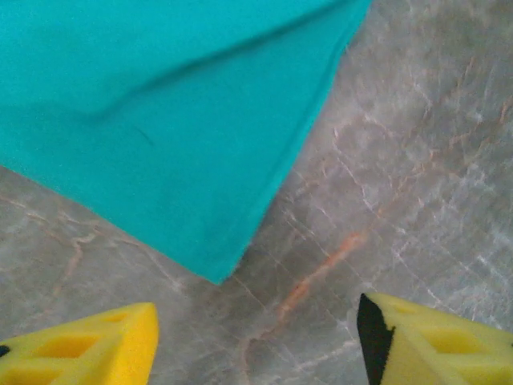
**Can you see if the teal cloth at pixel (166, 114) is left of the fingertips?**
yep

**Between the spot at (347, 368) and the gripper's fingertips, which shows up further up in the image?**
the gripper's fingertips

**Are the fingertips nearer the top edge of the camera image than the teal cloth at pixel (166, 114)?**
nope

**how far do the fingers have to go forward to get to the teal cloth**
79mm

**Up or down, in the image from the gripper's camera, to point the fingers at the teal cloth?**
up

